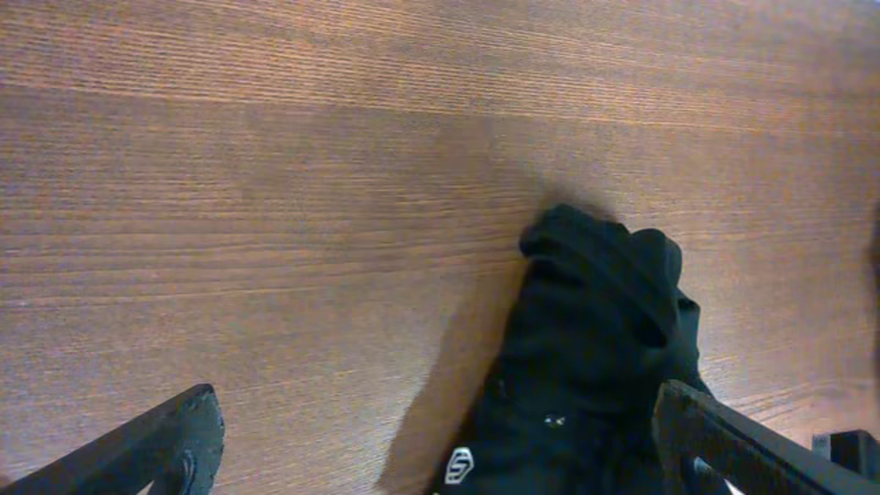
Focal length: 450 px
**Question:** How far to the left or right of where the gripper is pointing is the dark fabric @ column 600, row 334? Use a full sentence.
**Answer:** The horizontal offset in the image from the tool tip to the dark fabric is 10 cm right.

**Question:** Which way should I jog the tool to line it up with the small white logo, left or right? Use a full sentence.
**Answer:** For alignment with the small white logo, the direction of travel is right.

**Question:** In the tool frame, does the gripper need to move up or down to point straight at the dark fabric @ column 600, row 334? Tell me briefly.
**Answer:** Move the gripper down.

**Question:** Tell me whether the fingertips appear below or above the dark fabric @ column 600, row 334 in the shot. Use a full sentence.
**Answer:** In the shot, the fingertips are below the dark fabric @ column 600, row 334.

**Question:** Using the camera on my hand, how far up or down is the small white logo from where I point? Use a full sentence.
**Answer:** The vertical component of the small white logo's offset from the gripper axis, in the wrist image, is 18 cm down.

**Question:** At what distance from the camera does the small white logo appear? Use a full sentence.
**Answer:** The camera sees the small white logo at a depth of 28 cm.

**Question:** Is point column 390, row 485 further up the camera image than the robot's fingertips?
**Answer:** No.

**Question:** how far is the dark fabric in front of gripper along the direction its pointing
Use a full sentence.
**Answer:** The gripper's remaining advance to be level with the dark fabric is 17 cm.

